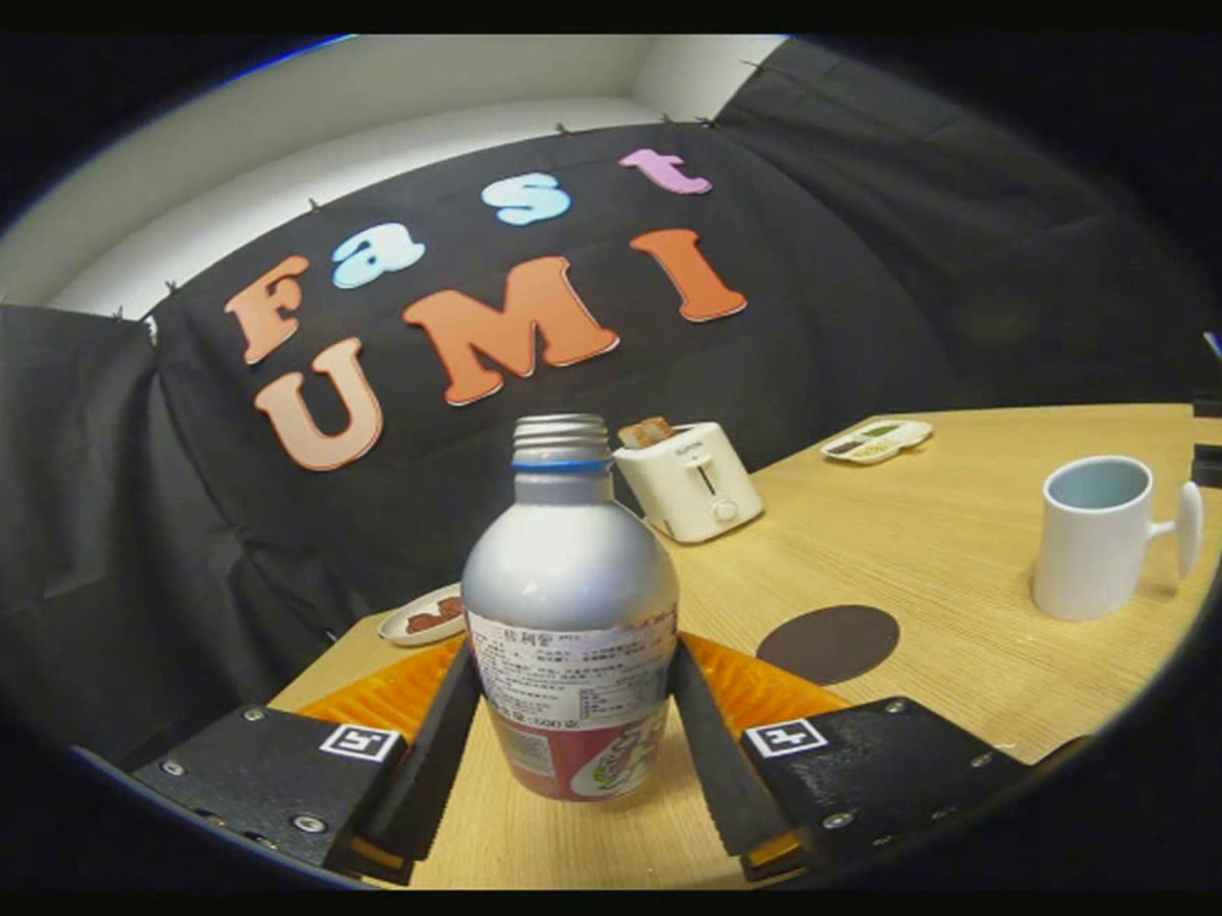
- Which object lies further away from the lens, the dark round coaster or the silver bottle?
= dark round coaster
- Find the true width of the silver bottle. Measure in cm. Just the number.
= 5.5
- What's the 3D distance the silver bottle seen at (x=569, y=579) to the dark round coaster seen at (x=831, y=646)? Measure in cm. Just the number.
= 23.9
